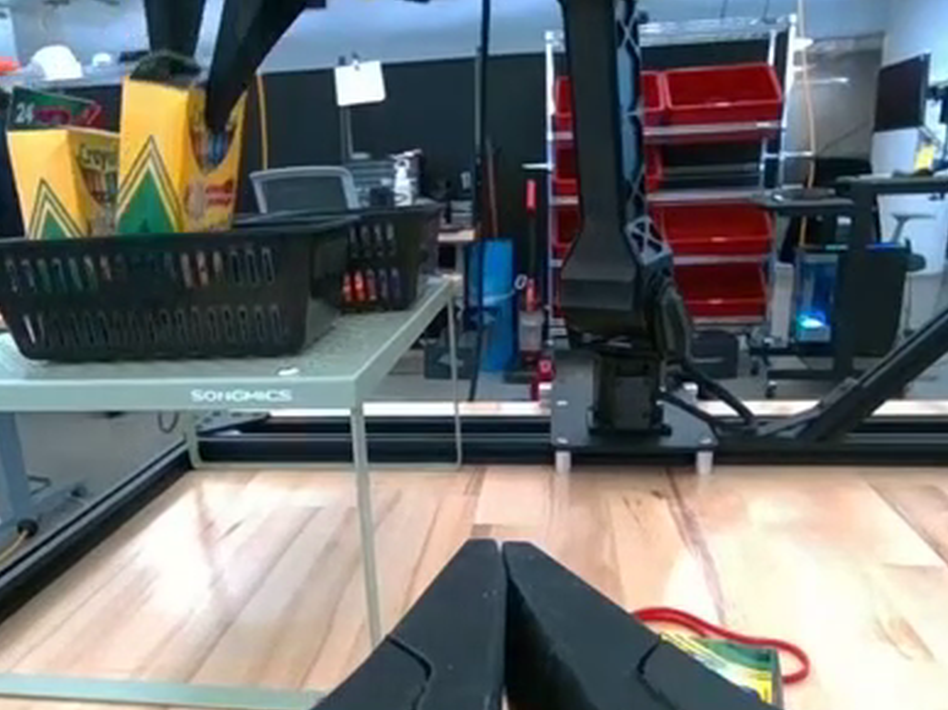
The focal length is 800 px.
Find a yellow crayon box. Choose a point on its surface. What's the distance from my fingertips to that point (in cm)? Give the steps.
Where the fingertips would meet: pixel (504, 583), depth ≈ 11.0 cm
Yellow crayon box: pixel (175, 157), depth ≈ 34.0 cm
Forward = object depth − fingertip depth = 34.0 − 11.0 = 23.0 cm
Right of the fingertips ≈ -12.0 cm
Down from the fingertips ≈ -14.3 cm
Total distance = √(forward² + right² + down²) = √(23.0² + (-12.0)² + (-14.3)²) = 29.6 cm
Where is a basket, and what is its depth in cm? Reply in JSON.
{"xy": [160, 295], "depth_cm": 33.2}
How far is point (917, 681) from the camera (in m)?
0.350
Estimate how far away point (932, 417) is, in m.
0.639
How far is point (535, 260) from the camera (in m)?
3.668
